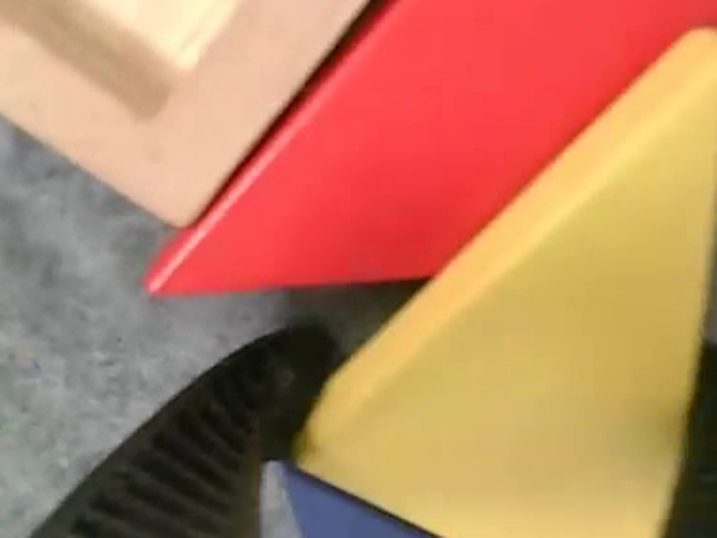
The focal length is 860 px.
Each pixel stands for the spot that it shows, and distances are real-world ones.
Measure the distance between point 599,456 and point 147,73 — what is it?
73mm

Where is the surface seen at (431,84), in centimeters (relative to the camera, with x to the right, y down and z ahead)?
(0.8, -1.9, 9.0)

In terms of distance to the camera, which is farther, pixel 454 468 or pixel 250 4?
pixel 454 468

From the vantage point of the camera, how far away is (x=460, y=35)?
87mm

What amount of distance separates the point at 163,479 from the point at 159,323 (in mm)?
29

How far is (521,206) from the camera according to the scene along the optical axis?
0.312 ft

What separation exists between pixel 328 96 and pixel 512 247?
0.03m

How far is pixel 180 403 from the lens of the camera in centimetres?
10.5

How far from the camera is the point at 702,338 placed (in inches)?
4.49

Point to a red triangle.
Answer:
[565, 42]

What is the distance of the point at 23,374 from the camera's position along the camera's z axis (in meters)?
0.13

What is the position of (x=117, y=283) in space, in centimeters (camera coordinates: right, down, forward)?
(-3.2, 0.2, 11.8)

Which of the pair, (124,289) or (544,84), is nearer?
(544,84)

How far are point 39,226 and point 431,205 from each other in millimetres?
52

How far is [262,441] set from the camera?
0.349 feet

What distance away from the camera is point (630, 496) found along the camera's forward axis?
0.11 metres

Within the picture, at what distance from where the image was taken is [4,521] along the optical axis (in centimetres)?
14.1

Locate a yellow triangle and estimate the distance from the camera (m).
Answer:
[565,367], 0.102 m
